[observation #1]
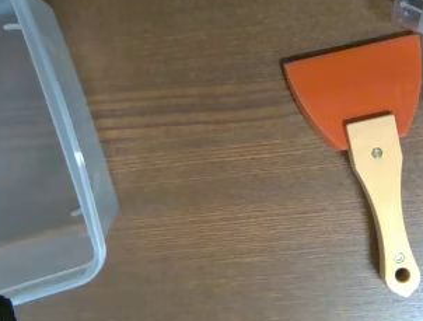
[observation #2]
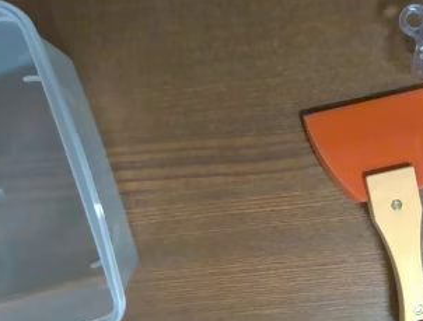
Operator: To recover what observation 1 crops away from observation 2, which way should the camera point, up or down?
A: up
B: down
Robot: A: up
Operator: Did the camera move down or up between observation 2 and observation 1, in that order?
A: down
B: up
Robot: A: down
